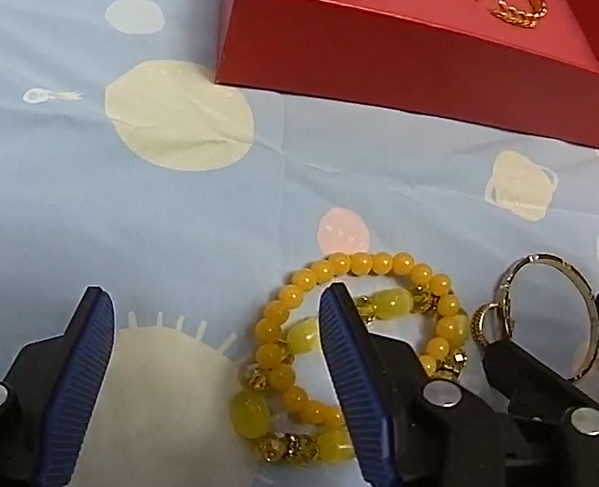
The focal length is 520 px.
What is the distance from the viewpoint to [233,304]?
0.506 feet

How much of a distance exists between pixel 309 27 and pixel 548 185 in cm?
13.3

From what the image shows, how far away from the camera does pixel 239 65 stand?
17.1 cm

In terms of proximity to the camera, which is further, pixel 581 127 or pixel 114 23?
pixel 581 127

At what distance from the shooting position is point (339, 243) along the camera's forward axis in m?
0.17

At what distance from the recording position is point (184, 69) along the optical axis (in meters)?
0.18

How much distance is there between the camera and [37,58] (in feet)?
0.53

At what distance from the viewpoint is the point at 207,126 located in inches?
6.80

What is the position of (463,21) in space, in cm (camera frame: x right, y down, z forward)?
(8.9, -11.1, 24.2)

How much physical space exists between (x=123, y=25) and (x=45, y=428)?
16.0 centimetres

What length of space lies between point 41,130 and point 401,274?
130mm

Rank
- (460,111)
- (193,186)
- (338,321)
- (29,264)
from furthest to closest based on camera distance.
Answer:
1. (460,111)
2. (193,186)
3. (29,264)
4. (338,321)

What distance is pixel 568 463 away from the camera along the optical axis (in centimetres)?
7.1

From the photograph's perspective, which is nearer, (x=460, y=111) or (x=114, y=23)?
(x=114, y=23)

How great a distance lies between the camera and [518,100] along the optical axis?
197mm

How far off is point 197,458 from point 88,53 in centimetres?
14.4

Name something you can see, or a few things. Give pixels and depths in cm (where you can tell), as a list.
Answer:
- gold bangle [552, 312]
- red tray [447, 74]: 18.0 cm

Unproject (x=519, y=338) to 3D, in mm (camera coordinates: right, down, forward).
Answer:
(84, 38, 182)
